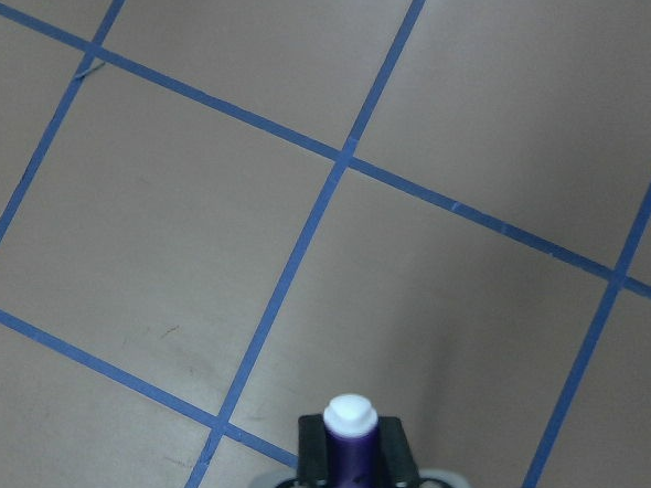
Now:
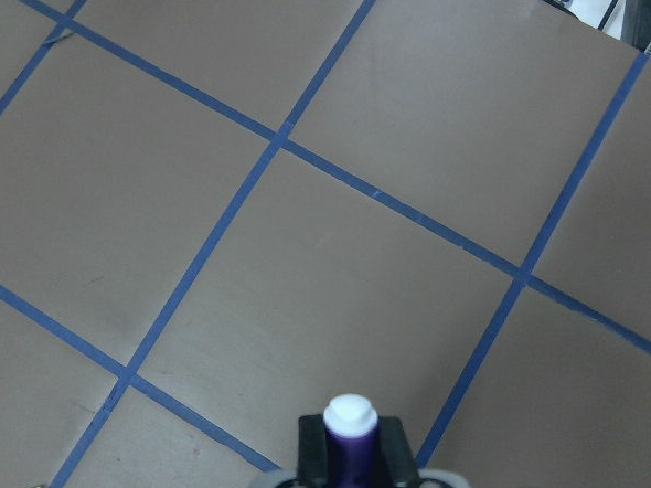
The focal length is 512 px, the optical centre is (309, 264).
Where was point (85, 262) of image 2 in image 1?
[157, 312]
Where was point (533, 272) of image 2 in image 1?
[628, 273]
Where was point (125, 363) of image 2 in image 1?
[215, 413]
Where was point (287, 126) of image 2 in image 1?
[351, 143]
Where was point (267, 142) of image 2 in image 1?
[332, 163]
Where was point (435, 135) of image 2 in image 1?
[509, 136]
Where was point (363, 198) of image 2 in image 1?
[441, 213]
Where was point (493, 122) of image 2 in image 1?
[570, 115]
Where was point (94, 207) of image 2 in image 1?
[158, 252]
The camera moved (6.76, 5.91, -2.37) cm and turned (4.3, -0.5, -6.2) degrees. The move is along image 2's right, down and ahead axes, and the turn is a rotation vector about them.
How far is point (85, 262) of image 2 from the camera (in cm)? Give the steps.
In image 1: (157, 312)
Lens distortion: small
Without the rotation = (157, 312) rotated by (-4.3, 0.5, 6.2) degrees = (154, 334)
Disparity in y = 334 - 262 = 72 px
Pixels from centre = 334 - 264 = 70 px
Depth = (focal length * move down - pixels from centre * move ahead) / disparity = (512 * 5.91 - 70 * (-2.37)) / 72 = (3025.92 - (-165.9)) / 72 = 3191.82 / 72 = 44.3 cm
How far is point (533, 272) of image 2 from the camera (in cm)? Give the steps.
In image 1: (628, 273)
Lens distortion: small
Without the rotation = (628, 273) rotated by (-4.3, 0.5, 6.2) degrees = (631, 347)
Disparity in x = 631 - 533 = 98 px
Pixels from centre = 631 - 309 = 322 px
Depth = (focal length * move right - pixels from centre * move ahead) / disparity = (512 * 6.76 - 322 * (-2.37)) / 98 = (3461.12 - (-763.14)) / 98 = 4224.26 / 98 = 43.1 cm
